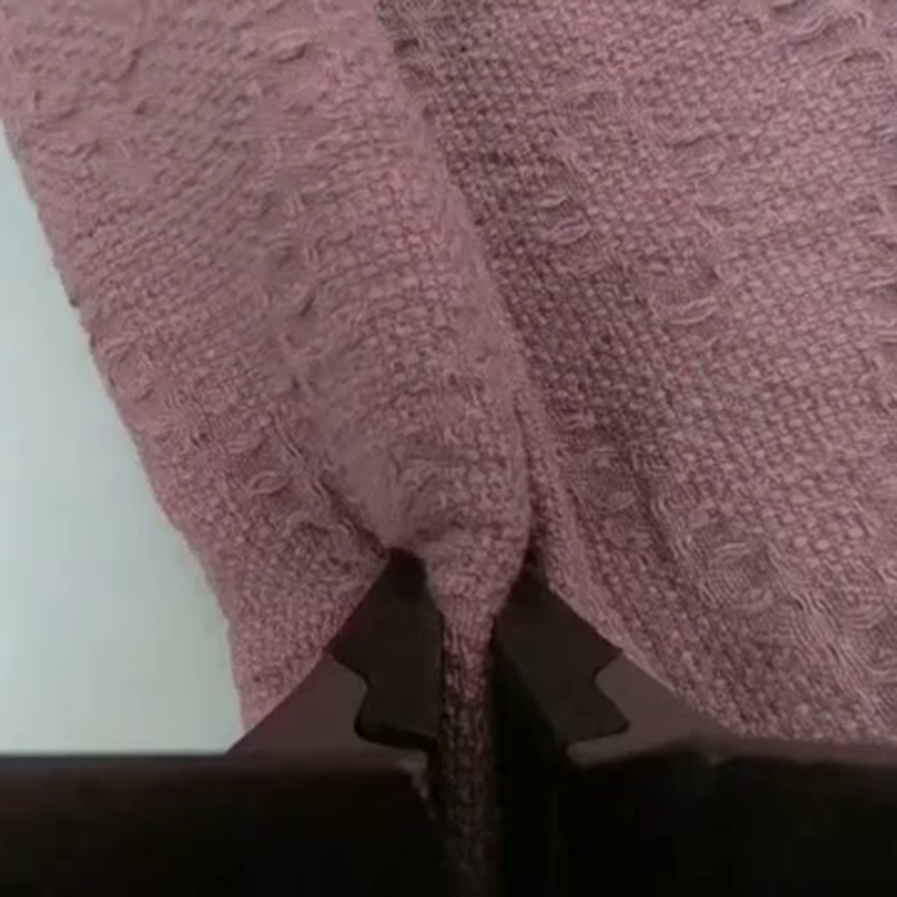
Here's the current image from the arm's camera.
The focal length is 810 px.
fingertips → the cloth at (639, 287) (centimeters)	6
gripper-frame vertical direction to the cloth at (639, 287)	up
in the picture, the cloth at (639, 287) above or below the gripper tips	above
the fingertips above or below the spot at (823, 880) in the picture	above
